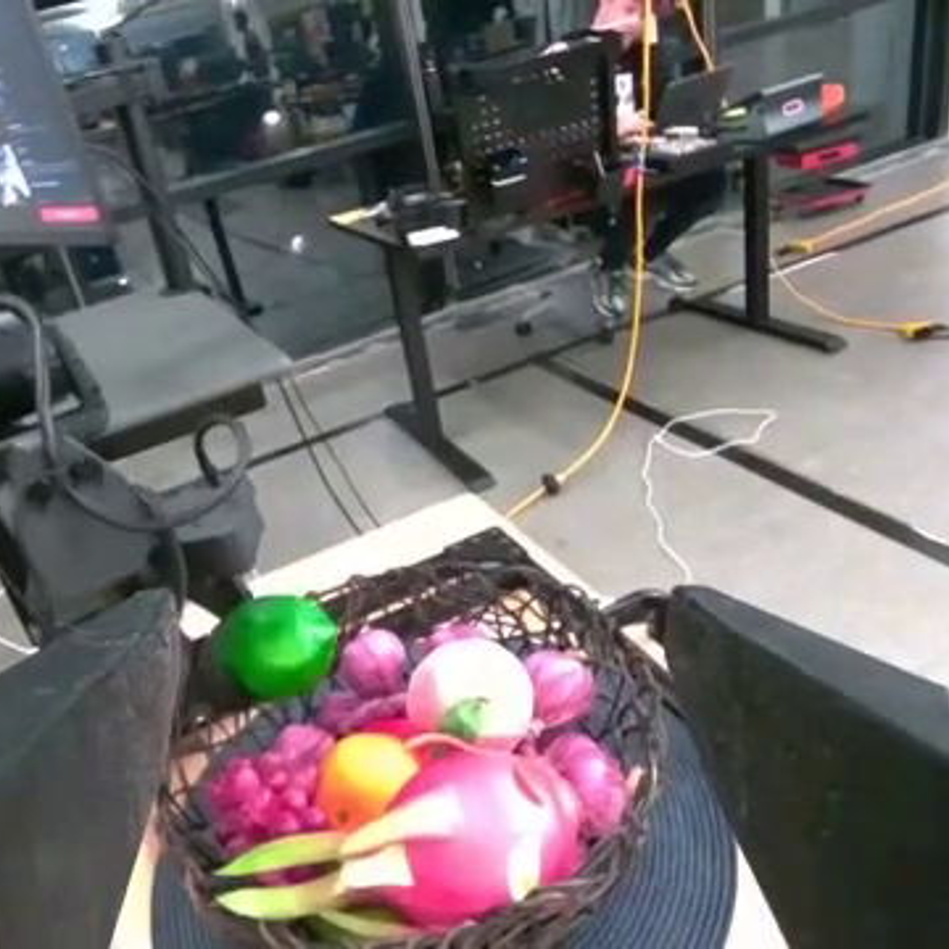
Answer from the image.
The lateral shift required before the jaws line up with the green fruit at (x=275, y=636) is 0.06 m to the left.
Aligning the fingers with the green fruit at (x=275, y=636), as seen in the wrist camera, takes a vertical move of 0.23 m down.
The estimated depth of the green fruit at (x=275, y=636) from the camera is 0.53 m.
